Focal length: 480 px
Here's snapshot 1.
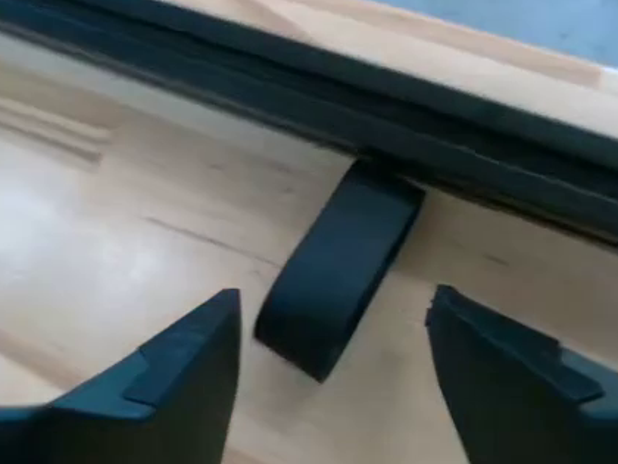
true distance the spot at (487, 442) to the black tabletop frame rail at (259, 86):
9.2 cm.
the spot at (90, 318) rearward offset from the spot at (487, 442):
6.2 cm.
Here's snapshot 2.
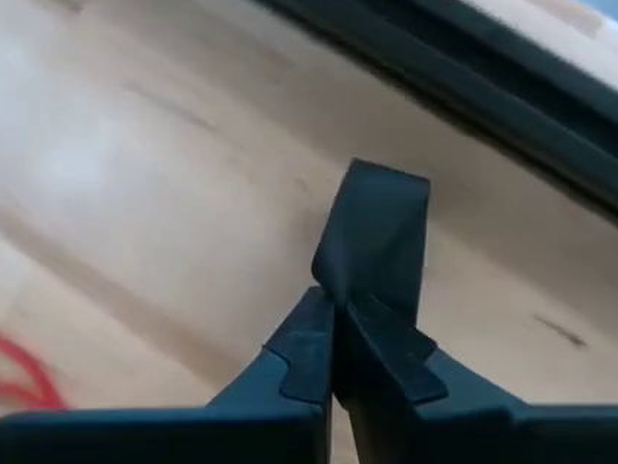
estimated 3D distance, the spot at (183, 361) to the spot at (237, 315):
2.1 cm.
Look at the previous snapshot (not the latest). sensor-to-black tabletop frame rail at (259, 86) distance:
12.0 cm.
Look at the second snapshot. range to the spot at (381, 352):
7.3 cm.
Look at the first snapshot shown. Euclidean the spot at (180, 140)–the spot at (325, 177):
4.6 cm.
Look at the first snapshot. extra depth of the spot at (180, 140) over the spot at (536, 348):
6.7 cm.
